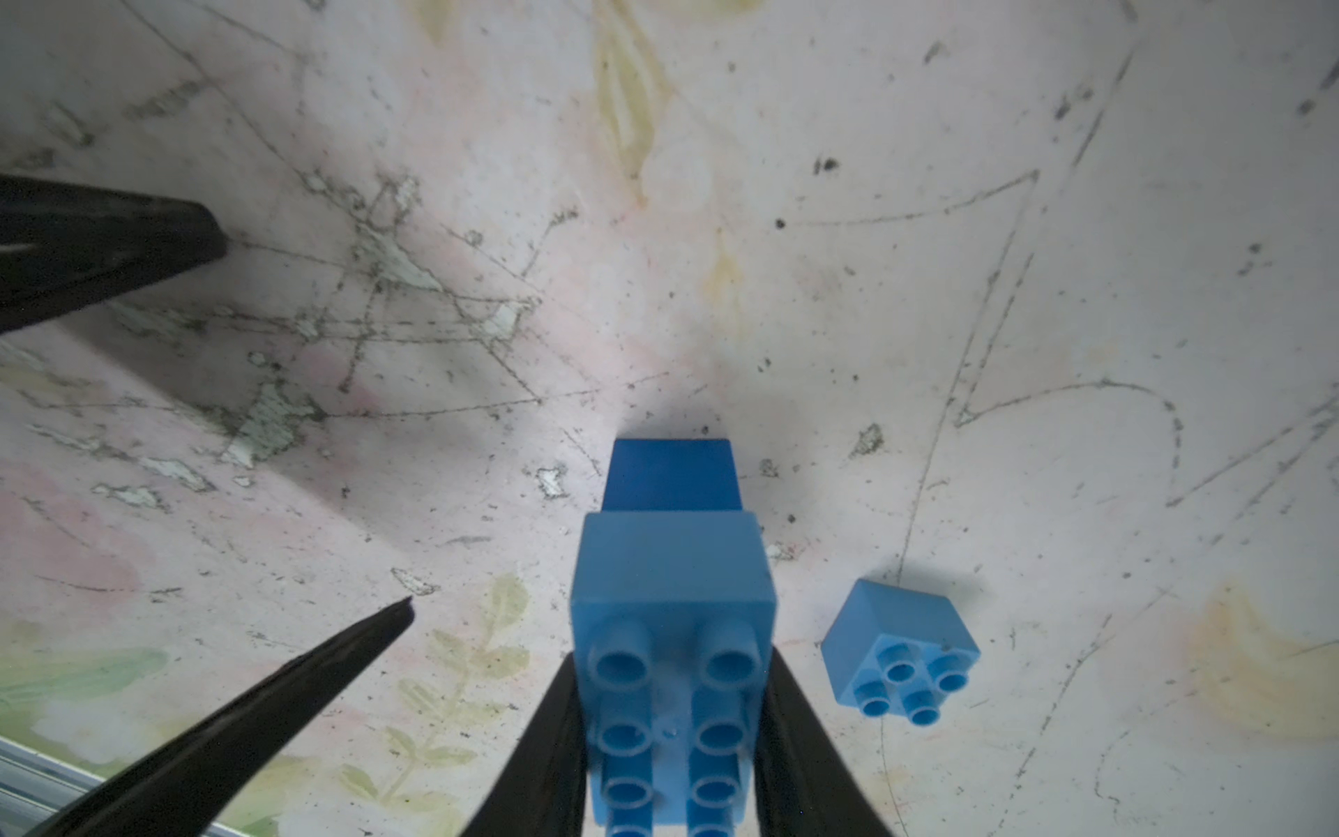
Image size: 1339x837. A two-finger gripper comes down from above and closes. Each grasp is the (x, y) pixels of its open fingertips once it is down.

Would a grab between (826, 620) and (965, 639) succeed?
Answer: Yes

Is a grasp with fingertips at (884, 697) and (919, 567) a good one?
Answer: Yes

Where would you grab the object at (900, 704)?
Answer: [[758, 656], [997, 652]]

